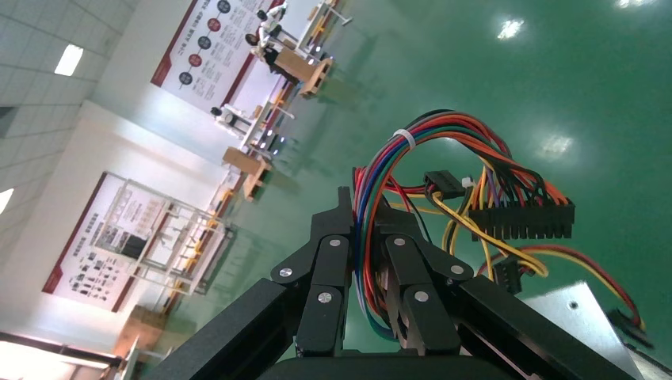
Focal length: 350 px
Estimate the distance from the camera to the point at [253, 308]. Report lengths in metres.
0.091m
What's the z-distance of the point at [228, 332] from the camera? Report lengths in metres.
0.083m
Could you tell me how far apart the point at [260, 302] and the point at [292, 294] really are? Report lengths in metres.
0.011m
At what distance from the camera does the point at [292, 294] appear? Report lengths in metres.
0.102m
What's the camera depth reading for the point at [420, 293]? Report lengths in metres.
0.095m
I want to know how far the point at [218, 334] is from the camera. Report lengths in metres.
0.082m
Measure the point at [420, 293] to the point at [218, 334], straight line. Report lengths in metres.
0.053m
